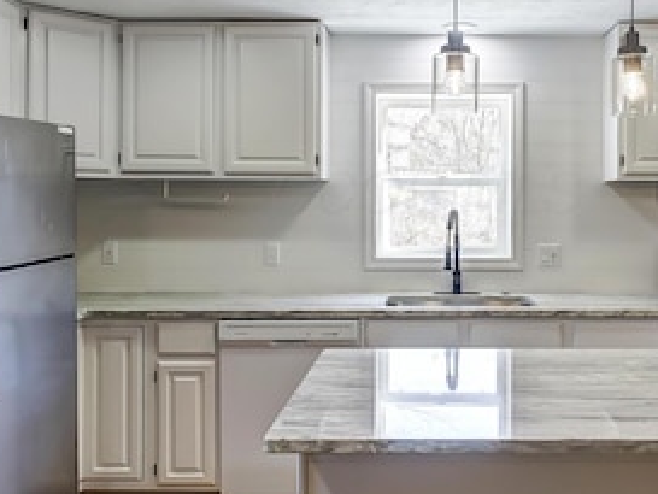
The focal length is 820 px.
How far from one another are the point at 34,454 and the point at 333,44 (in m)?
2.31

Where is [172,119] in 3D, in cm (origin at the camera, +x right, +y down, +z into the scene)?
(-71, -60, 388)

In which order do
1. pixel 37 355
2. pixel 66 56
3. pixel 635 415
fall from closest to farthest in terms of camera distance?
pixel 635 415
pixel 37 355
pixel 66 56

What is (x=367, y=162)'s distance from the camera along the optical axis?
4.12m

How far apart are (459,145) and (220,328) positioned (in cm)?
150

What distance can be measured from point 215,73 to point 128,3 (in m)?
0.50

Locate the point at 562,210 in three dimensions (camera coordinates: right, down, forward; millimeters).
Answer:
(1194, -184, 4066)

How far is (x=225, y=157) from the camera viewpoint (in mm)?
3884

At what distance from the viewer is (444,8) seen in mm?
3458

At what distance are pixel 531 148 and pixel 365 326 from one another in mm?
1299

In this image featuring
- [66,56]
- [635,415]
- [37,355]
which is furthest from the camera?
[66,56]

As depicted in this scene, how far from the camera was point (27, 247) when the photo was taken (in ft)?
9.20

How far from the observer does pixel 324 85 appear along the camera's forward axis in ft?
12.8

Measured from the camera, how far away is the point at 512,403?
191 cm

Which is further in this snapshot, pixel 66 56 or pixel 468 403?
pixel 66 56

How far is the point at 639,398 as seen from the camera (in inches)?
75.7

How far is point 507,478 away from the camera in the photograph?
191cm

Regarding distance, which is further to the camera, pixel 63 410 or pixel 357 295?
pixel 357 295

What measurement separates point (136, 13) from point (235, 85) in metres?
0.53

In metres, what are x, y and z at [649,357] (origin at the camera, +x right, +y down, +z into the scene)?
(0.98, 0.34, 2.43)

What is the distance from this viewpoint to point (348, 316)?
3.57 meters

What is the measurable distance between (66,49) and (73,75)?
118 mm

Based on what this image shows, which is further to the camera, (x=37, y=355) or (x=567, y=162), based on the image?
(x=567, y=162)
